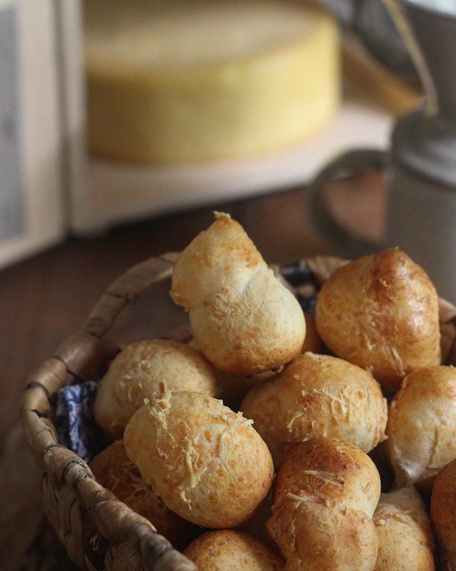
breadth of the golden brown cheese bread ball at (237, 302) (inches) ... 1.6
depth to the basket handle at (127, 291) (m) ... 0.588
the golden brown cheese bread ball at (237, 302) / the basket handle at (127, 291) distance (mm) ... 83
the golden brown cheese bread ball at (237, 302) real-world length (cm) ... 6.1
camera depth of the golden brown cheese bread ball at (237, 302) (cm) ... 52.1
